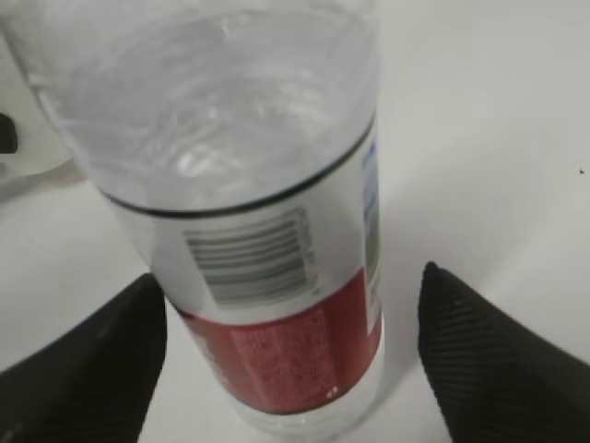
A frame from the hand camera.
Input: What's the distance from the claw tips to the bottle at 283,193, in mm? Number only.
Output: 52
